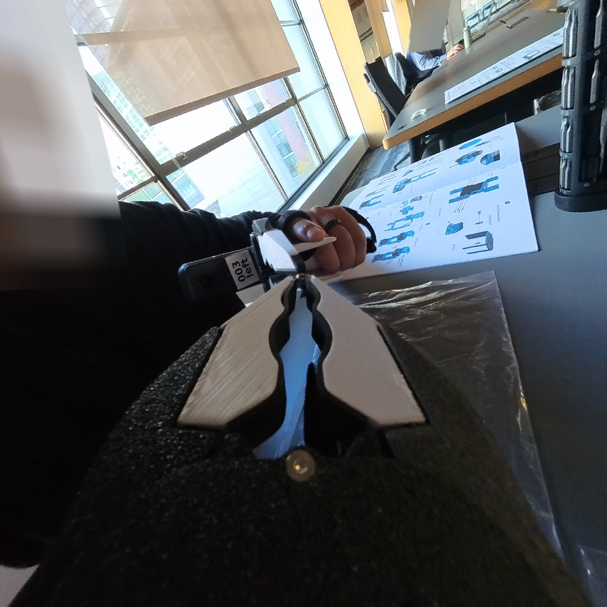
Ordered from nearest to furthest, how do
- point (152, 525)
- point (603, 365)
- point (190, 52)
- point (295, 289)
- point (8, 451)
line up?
point (152, 525) → point (295, 289) → point (603, 365) → point (8, 451) → point (190, 52)

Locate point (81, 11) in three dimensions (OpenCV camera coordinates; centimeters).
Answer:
(-121.1, -159.3, 138.8)

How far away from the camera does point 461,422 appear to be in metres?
0.063

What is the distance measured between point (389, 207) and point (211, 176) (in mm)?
2192

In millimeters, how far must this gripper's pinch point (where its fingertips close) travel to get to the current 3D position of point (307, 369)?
154

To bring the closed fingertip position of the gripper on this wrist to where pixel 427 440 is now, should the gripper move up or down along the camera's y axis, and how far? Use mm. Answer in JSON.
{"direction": "down", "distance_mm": 47}

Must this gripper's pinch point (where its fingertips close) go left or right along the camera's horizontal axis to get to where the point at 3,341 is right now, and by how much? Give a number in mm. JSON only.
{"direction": "left", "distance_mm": 299}

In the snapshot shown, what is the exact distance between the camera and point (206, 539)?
4.2cm

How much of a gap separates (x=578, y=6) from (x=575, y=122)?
0.247 feet

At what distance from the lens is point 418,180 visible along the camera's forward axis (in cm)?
46.6

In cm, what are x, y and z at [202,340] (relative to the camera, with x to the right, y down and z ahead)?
(-3.5, 1.3, 9.0)

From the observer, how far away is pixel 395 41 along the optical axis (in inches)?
159.30

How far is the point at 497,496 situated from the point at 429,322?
0.209 m

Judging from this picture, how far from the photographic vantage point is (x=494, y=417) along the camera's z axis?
6.38 inches

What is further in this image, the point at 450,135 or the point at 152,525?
the point at 450,135

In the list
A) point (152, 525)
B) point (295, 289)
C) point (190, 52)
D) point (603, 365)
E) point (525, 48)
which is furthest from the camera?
point (190, 52)

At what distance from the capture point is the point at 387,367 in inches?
3.08

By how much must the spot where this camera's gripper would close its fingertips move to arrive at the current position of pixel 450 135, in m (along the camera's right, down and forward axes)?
(0.652, -0.729, 0.974)

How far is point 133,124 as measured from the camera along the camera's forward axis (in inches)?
67.77

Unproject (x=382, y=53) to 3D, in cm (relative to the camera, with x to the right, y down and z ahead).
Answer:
(123.6, -390.0, 397.4)

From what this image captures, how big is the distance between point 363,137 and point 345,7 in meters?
1.494

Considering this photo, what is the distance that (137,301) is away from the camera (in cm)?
35.2

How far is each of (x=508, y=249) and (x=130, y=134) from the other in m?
2.236

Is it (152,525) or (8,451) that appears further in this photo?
(8,451)

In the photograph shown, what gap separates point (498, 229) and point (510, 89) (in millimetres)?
742

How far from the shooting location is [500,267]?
0.247 metres

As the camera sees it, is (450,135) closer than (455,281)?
No
